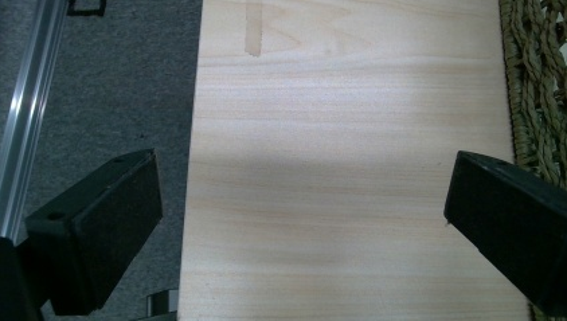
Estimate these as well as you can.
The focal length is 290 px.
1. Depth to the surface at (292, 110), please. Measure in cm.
16.7
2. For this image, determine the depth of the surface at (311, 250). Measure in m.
0.154
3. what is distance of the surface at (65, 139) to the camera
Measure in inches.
32.5
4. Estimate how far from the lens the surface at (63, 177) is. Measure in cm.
80.4
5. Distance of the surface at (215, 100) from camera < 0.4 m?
yes
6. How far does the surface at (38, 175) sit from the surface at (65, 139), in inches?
4.7
